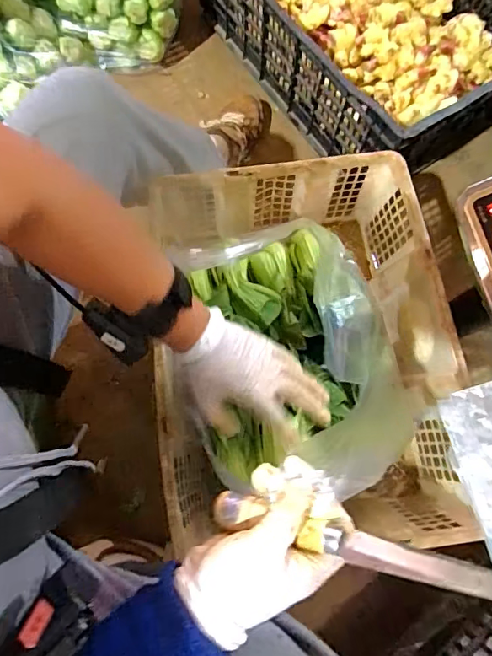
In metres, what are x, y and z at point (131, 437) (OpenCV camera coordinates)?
(-0.188, 0.168, 0.794)

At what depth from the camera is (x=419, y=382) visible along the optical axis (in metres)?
0.651

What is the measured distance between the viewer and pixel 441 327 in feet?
1.919

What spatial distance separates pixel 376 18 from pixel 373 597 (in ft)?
3.027

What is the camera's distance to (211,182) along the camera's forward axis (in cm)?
62.6

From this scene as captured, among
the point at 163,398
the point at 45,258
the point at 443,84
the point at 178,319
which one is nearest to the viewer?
the point at 45,258

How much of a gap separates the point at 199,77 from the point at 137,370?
23.79 inches

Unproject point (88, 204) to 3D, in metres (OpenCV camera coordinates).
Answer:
(-0.112, -0.089, 0.323)

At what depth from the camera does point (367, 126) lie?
28.52 inches

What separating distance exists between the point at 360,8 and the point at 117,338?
81.2 centimetres

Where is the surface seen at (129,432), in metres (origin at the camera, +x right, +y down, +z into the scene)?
(-0.191, 0.160, 0.796)

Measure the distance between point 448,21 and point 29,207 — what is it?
2.936ft

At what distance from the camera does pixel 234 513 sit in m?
0.356

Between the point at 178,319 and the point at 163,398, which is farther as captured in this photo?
the point at 163,398

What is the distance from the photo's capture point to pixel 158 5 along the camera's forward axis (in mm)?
804

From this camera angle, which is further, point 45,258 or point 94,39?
point 94,39

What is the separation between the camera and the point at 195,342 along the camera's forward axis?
45.0 centimetres

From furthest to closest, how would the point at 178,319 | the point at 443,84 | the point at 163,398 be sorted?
the point at 443,84
the point at 163,398
the point at 178,319

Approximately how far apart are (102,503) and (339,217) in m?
0.592

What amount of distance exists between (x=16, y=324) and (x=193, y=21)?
2.632 feet

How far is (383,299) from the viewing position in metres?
0.699

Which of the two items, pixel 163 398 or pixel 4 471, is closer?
pixel 4 471

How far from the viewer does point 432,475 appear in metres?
0.659
